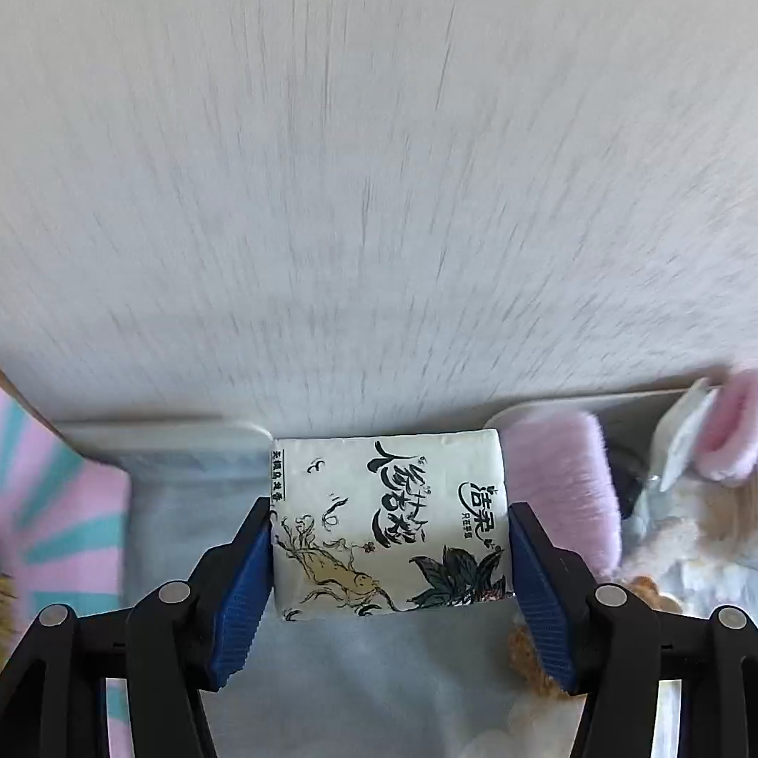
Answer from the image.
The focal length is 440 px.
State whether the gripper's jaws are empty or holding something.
The jaws are holding something between their blue pads.

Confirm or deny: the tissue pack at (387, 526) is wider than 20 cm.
no

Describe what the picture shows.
A black gripper with blue pads holds a white pack with Chinese writing and plant drawings in front of a pale, streaked surface, with fuzzy pink and brown items to the right and a pink and teal striped item to the left.

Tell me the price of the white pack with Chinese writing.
Can't tell from the photo.

